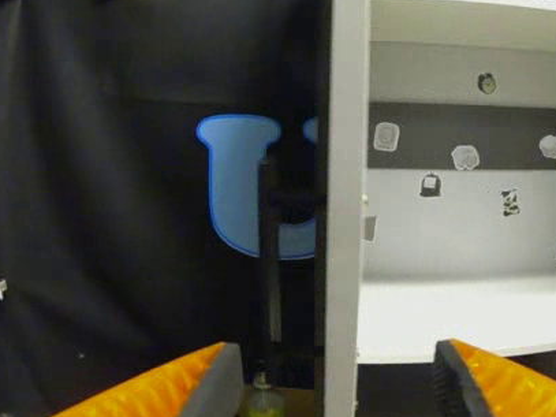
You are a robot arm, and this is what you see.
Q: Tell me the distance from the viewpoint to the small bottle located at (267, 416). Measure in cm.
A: approx. 64 centimetres
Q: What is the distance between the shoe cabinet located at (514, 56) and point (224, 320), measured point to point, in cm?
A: approx. 82 centimetres
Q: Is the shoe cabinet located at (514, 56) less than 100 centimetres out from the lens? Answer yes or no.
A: yes
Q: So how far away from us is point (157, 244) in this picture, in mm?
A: approx. 883 millimetres
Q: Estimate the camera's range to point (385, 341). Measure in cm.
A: approx. 53 centimetres
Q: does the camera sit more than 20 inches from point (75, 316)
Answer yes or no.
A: yes
